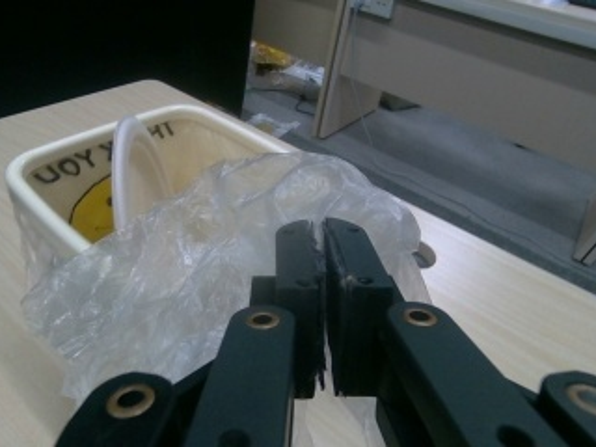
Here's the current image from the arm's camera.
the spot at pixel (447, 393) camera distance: 0.05m
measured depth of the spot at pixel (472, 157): 2.05m
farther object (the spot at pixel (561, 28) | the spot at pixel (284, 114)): The spot at pixel (284, 114)
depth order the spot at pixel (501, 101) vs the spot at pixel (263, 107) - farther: The spot at pixel (263, 107)
